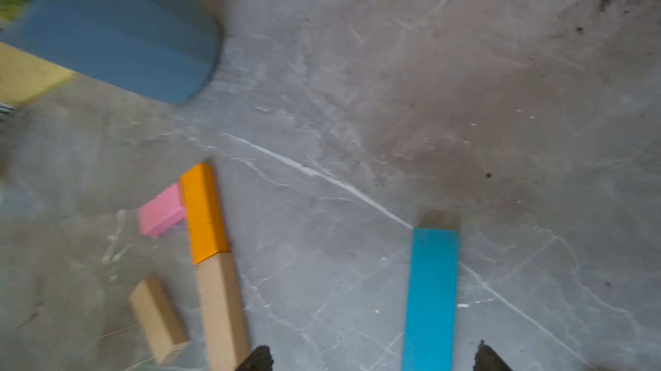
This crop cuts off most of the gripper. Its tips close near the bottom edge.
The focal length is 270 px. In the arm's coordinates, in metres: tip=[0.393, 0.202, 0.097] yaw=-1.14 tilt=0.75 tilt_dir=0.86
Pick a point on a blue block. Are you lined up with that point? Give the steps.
Blue block: pixel (431, 303)
Spot straight below the gripper: (414, 322)
Gap right in the picture ≈ 0.012 m
Gap up in the picture ≈ 0.011 m
Picture right, in the arm's axes = (cos(yaw), sin(yaw)) = (cos(-1.14), sin(-1.14)) = (0.418, -0.909)
Picture up, in the arm's axes = (-sin(yaw), cos(yaw)) = (0.909, 0.418)
Move = gap right × picture right + gap up × picture up = 0.012 × (0.418, -0.909) + 0.011 × (0.909, 0.418) = (0.015, -0.006) m
Target = tip + move = (0.393, 0.202) + (0.015, -0.006) = (0.408, 0.196) m
Length of the move = √(0.015² + (-0.006)²) = 0.016 m
Lined up (within 0.02 m)? 0.016 < 0.02, so yes
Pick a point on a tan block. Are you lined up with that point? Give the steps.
Tan block: pixel (160, 323)
Spot straight below the gripper: (414, 322)
Gap right in the picture ≈ -0.238 m
Gap up in the picture ≈ -0.018 m
Picture right, in the arm's axes = (cos(yaw), sin(yaw)) = (cos(-1.14), sin(-1.14)) = (0.418, -0.909)
Picture up, in the arm's axes = (-sin(yaw), cos(yaw)) = (0.909, 0.418)
Move = gap right × picture right + gap up × picture up = -0.238 × (0.418, -0.909) + (-0.018) × (0.909, 0.418) = (-0.116, 0.209) m
Target = tip + move = (0.393, 0.202) + (-0.116, 0.209) = (0.277, 0.411) m
Length of the move = √((-0.116)² + 0.209²) = 0.239 m
Lined up (within 0.02 m)? 0.239 ≥ 0.02, so no
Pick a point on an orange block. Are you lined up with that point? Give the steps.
Orange block: pixel (197, 181)
Spot straight below the gripper: (414, 322)
Gap right in the picture ≈ -0.206 m
Gap up in the picture ≈ 0.106 m
Picture right, in the arm's axes = (cos(yaw), sin(yaw)) = (cos(-1.14), sin(-1.14)) = (0.418, -0.909)
Picture up, in the arm's axes = (-sin(yaw), cos(yaw)) = (0.909, 0.418)
Move = gap right × picture right + gap up × picture up = -0.206 × (0.418, -0.909) + 0.106 × (0.909, 0.418) = (0.010, 0.232) m
Target = tip + move = (0.393, 0.202) + (0.010, 0.232) = (0.403, 0.434) m
Length of the move = √(0.010² + 0.232²) = 0.232 m
Lined up (within 0.02 m)? 0.232 ≥ 0.02, so no
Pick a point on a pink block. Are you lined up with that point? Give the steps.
Pink block: pixel (163, 210)
Spot straight below the gripper: (414, 322)
Gap right in the picture ≈ -0.254 m
Gap up in the picture ≈ 0.082 m
Picture right, in the arm's axes = (cos(yaw), sin(yaw)) = (cos(-1.14), sin(-1.14)) = (0.418, -0.909)
Picture up, in the arm's axes = (-sin(yaw), cos(yaw)) = (0.909, 0.418)
Move = gap right × picture right + gap up × picture up = -0.254 × (0.418, -0.909) + 0.082 × (0.909, 0.418) = (-0.032, 0.265) m
Target = tip + move = (0.393, 0.202) + (-0.032, 0.265) = (0.361, 0.467) m
Length of the move = √((-0.032)² + 0.265²) = 0.267 m
Lined up (within 0.02 m)? 0.267 ≥ 0.02, so no
